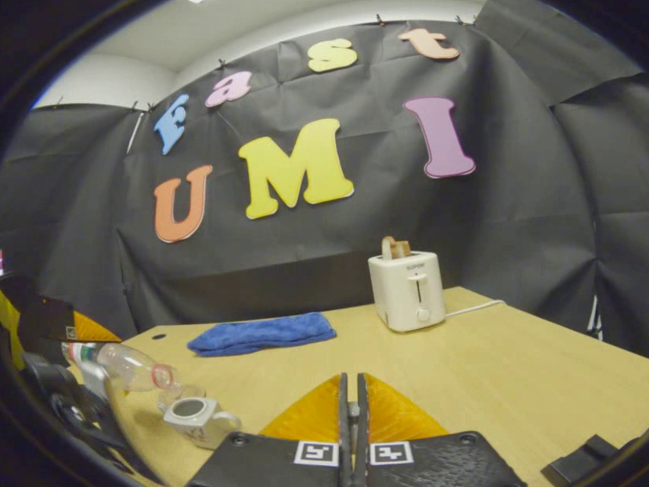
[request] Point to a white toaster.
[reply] 405,289
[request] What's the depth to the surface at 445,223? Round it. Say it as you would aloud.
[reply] Sixty-four centimetres.
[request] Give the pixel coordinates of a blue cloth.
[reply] 262,333
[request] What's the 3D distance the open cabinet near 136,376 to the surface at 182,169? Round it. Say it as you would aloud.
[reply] Not found.
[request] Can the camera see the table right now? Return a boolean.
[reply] True
